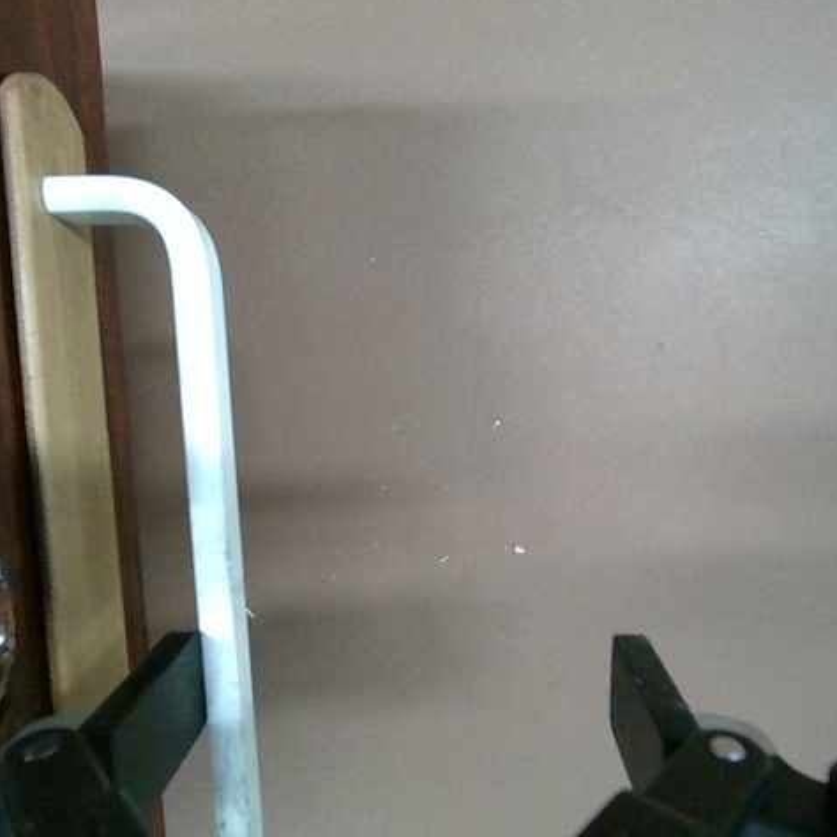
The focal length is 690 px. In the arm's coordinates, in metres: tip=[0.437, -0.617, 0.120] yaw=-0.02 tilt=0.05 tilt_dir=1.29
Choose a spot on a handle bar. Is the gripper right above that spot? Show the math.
Handle bar: pixel (212, 486)
Going straight down, the gripper lands at: (426, 556)
Error right in the picture ~ -0.038 m
Error up in the picture ~ 0.050 m
Picture right, in the arm's axes = (cos(yaw), sin(yaw)) = (cos(-0.02), sin(-0.02)) = (1.000, -0.020)
Picture up, in the arm's axes = (-sin(yaw), cos(yaw)) = (0.020, 1.000)
Move = error right * picture right + error up * picture up = -0.038 * (1.000, -0.020) + 0.050 * (0.020, 1.000) = (-0.037, 0.051) m
New position = tip + move = (0.437, -0.617) + (-0.037, 0.051) = (0.400, -0.566) m
Distance to move = sqrt((-0.037)**2 + 0.051**2) = 0.063 m
Lined up (within 0.02 m)? 0.063 >= 0.02, so no
